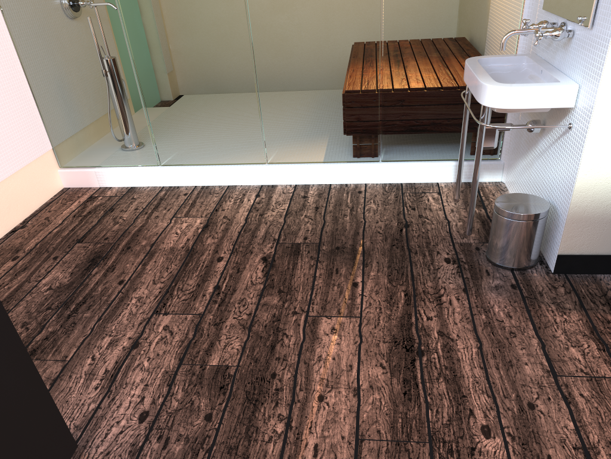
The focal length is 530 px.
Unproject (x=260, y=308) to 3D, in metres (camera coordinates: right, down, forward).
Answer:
(-0.18, 0.23, 2.17)

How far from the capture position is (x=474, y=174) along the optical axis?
2318mm

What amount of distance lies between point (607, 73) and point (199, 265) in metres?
1.80

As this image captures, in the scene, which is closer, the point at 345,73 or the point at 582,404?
the point at 582,404

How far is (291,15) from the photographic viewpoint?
9.06ft

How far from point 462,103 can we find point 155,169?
1869 millimetres

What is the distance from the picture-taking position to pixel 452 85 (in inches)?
113

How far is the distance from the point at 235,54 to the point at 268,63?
0.60ft

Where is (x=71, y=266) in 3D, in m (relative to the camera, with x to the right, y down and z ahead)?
(-1.13, 0.08, 2.55)

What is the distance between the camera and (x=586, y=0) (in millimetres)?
1884

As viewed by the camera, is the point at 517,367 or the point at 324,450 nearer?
the point at 324,450

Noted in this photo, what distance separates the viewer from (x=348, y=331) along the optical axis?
6.58 ft

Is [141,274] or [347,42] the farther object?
[347,42]

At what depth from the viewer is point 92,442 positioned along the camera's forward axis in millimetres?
1635

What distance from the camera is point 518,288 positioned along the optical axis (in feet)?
7.12

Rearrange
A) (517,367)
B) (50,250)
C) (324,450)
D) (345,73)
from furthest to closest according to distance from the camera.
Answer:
(345,73) → (50,250) → (517,367) → (324,450)

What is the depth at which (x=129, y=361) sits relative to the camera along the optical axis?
1936 millimetres

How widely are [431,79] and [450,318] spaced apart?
1.45m

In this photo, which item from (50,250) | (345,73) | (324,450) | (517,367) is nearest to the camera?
(324,450)

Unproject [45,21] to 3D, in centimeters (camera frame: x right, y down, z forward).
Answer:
(-143, -126, 290)

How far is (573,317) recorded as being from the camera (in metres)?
1.99

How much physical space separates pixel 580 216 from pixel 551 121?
18.2 inches

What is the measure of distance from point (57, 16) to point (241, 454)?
2572mm
